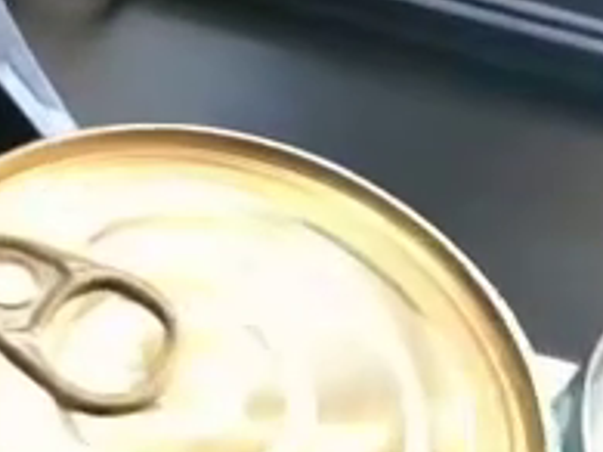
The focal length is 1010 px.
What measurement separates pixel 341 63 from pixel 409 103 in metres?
0.029

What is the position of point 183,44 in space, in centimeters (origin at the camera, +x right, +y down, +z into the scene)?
(-4.4, -6.6, 38.1)

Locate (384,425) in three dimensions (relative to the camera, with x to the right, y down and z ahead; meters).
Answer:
(0.010, 0.025, 0.129)

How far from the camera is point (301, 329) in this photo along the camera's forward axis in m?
0.135

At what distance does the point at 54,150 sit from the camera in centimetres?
14.1

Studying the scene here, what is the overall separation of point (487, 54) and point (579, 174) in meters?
0.061

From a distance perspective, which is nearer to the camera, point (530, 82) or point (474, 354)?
point (474, 354)

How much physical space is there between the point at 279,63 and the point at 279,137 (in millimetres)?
40

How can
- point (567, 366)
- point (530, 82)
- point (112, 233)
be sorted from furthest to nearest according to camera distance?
point (530, 82), point (567, 366), point (112, 233)

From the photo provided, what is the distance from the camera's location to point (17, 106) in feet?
0.511

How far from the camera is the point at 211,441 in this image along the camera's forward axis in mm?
121

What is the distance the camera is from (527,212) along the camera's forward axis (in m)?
0.372

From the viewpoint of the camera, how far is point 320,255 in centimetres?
14.4

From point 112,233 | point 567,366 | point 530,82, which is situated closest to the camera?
point 112,233

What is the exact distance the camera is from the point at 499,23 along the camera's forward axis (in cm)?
41.1

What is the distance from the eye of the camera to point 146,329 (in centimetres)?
12.8

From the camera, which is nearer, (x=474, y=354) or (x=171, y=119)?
(x=474, y=354)

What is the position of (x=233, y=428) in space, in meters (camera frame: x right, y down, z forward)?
(-0.008, 0.024, 0.123)

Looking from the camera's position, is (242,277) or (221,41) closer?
(242,277)

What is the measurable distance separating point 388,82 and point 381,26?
0.027 meters

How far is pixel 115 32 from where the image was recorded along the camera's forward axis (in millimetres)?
374

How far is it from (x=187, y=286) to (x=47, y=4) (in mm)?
267
